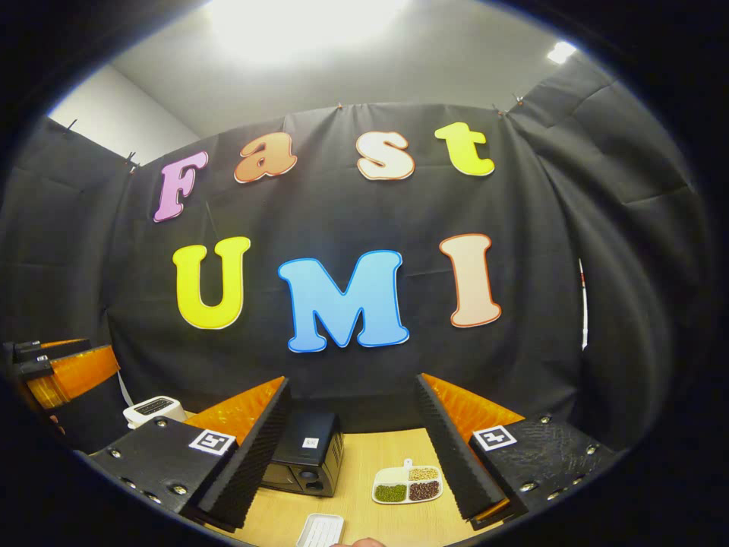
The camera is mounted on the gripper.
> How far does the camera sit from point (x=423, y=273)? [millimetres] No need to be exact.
663
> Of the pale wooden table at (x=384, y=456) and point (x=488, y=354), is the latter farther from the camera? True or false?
True.
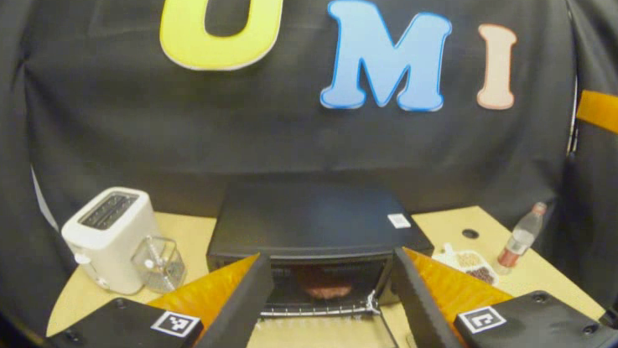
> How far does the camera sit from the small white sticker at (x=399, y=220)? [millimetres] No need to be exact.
432
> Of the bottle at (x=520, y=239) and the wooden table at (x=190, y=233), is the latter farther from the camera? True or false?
True.
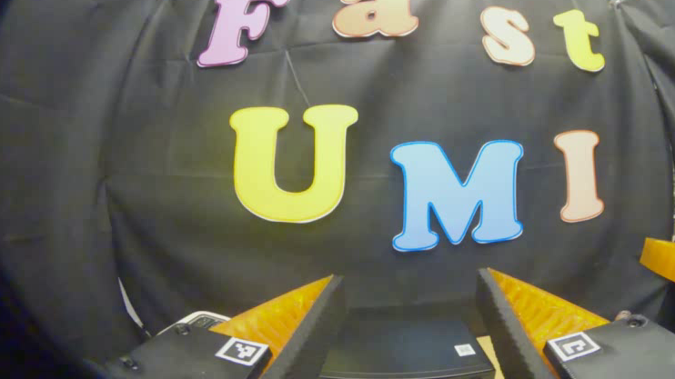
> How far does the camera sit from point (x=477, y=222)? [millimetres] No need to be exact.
693
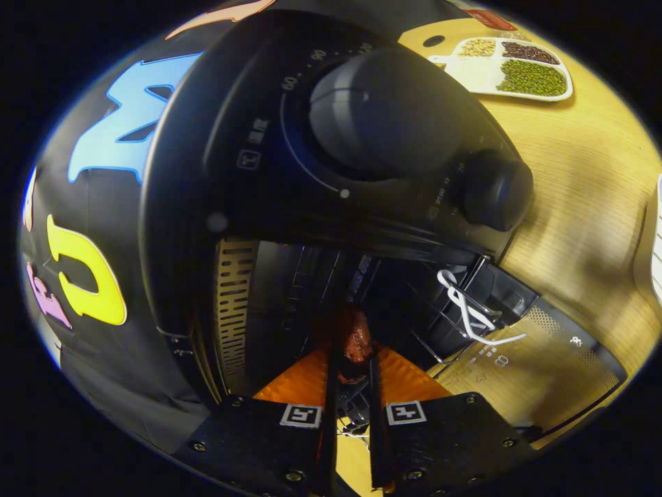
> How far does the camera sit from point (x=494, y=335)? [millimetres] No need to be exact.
97
